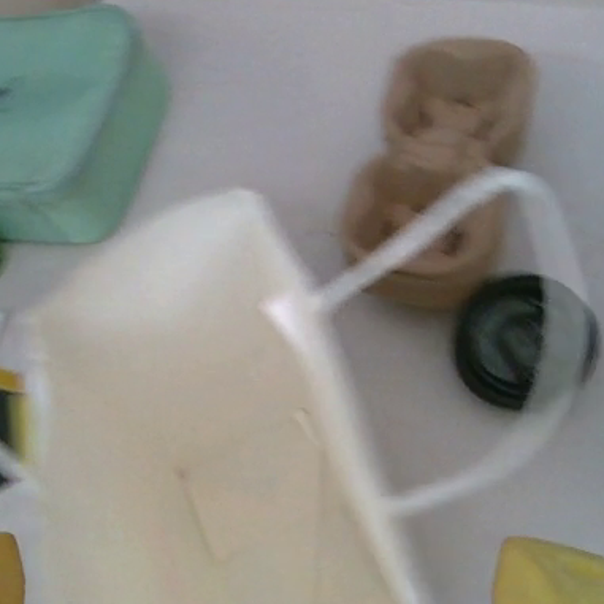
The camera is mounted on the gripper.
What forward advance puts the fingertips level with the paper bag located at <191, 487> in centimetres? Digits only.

31.8

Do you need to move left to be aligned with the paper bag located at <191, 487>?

Yes.

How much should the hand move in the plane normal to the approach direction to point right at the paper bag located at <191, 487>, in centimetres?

5.1 left, 24.9 down

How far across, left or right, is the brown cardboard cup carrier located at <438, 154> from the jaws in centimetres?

13.2 right

